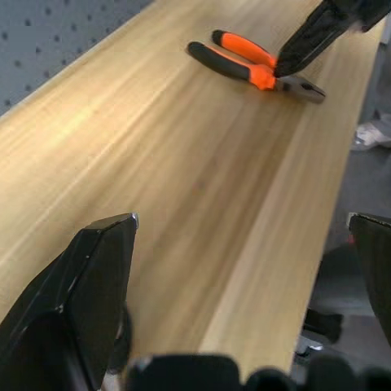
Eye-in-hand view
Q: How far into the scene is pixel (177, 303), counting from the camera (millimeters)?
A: Roughly 211 mm from the viewpoint.
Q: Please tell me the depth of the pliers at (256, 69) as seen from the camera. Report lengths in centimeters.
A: The pliers at (256, 69) sits about 33 cm away.
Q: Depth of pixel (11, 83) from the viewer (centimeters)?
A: Estimated at 28 cm.
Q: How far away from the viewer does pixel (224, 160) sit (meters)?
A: 0.28 m, roughly.
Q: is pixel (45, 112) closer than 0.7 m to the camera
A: yes
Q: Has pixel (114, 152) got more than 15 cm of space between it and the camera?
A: yes
